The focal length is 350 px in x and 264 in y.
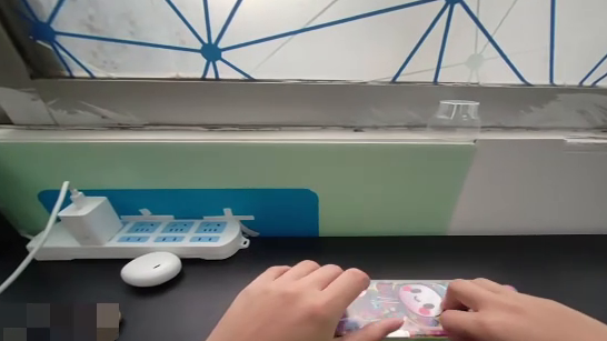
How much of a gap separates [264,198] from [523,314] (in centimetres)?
34.0

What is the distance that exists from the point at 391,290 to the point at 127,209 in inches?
14.30

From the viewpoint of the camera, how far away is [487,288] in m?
0.235

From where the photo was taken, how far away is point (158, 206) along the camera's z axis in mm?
475

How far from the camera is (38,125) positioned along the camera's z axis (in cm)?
48.8

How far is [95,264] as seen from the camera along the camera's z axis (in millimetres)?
424

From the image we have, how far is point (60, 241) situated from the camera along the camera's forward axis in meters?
0.411

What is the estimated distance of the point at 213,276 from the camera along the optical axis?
1.299 ft

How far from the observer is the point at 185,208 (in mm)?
476

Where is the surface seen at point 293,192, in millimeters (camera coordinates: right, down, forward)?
(-12, 40, 459)

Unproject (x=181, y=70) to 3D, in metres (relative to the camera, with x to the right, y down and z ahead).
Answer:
(-0.137, -0.145, 0.459)

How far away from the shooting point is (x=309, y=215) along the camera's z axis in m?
0.469

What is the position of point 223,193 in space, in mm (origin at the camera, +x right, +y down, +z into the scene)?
(-103, 43, 467)

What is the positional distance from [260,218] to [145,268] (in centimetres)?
16.4

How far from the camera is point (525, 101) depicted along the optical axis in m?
0.456
